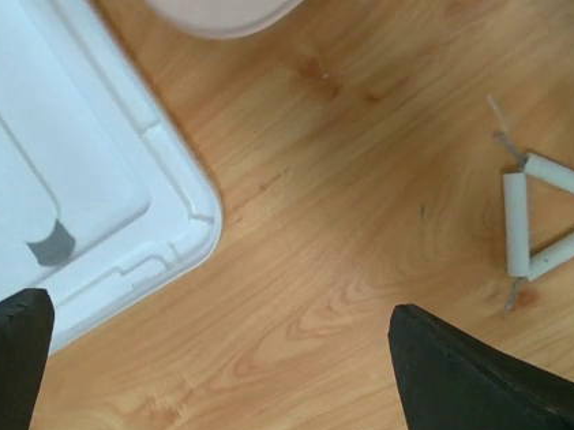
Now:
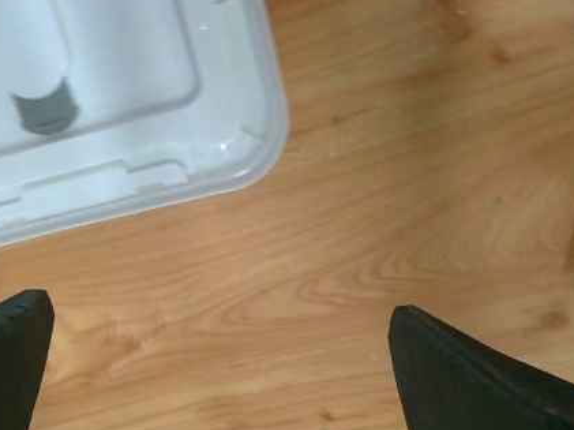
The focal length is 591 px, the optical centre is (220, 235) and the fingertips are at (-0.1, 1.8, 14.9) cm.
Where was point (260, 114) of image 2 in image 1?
[202, 202]
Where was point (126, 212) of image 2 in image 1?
[129, 304]
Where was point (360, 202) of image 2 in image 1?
[308, 245]
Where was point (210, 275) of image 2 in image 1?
[213, 338]
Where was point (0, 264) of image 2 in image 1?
[55, 371]
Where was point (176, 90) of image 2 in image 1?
[136, 204]
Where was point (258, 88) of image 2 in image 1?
[194, 182]
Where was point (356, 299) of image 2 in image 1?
[338, 327]
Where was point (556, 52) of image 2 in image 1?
[415, 79]
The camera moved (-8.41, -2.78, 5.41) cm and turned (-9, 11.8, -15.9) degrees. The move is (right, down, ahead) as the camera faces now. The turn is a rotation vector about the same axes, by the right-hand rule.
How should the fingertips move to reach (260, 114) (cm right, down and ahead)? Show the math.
Same point in image 1: (202, 202)
Lens distortion: small
Corrected for the turn = (202, 202) rotated by (9, -11.8, 15.9) degrees = (101, 85)
Shift in x = 101 - 260 = -159 px
Pixels from centre = 101 - 220 = -119 px
Depth = (focal length * move right - pixels from centre * move ahead) / shift = (591 * (-8.41) - (-119) * 5.41) / (-159) = (-4970.31 - (-643.79)) / (-159) = -4326.52 / (-159) = 27.2 cm
Right of the camera = (x - centre x) * depth / focal length = (260 - 220) * 27.2 / 591 = 1.8 cm
Down from the camera = (y - centre y) * depth / focal length = (114 - 235) * 27.2 / 591 = -5.6 cm
From the fingertips = (right, down, depth) - fingertips = (1.8, -5.6, 27.2) - (-0.1, 1.8, 14.9) = (1.9, -7.4, 12.3) cm
Between the fingers? no
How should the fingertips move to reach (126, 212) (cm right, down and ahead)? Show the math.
Same point in image 1: (129, 304)
Lens distortion: small
Corrected for the turn = (129, 304) rotated by (9, -11.8, 15.9) degrees = (-3, 166)
Shift in x = -3 - 126 = -129 px
Pixels from centre = -3 - 220 = -223 px
Depth = (focal length * move right - pixels from centre * move ahead) / shift = (591 * (-8.41) - (-223) * 5.41) / (-129) = (-4970.31 - (-1206.43)) / (-129) = -3763.88 / (-129) = 29.2 cm
Right of the camera = (x - centre x) * depth / focal length = (126 - 220) * 29.2 / 591 = -4.6 cm
Down from the camera = (y - centre y) * depth / focal length = (212 - 235) * 29.2 / 591 = -1.1 cm
From the fingertips = (right, down, depth) - fingertips = (-4.6, -1.1, 29.2) - (-0.1, 1.8, 14.9) = (-4.5, -2.9, 14.3) cm
Between the fingers? no
